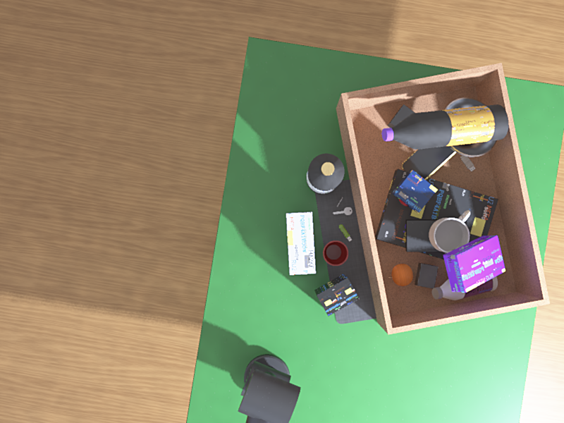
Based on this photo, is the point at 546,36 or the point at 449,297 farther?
the point at 546,36

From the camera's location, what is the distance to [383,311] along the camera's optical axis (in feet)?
5.868

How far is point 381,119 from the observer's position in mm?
2004

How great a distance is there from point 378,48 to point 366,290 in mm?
1085

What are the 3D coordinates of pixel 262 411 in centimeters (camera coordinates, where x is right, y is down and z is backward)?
(-3.9, 40.2, -146.6)

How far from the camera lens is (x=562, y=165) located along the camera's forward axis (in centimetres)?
267.4

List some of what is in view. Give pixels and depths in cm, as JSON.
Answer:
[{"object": "mug", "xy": [450, 233], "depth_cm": 189.7}, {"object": "bottle", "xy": [325, 173], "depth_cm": 169.2}]

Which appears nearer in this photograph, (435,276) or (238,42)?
(435,276)

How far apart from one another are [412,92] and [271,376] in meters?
0.840

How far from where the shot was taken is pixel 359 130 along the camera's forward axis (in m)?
2.004

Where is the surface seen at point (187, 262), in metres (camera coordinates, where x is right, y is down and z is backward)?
(-0.347, 0.188, -2.683)

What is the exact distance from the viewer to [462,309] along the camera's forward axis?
6.127 feet

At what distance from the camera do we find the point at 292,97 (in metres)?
2.012

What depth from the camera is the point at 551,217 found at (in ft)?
8.759

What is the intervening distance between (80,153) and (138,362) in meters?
0.803

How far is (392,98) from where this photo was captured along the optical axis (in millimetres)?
1935

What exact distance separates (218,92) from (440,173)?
3.371 ft

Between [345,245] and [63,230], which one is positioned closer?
[345,245]
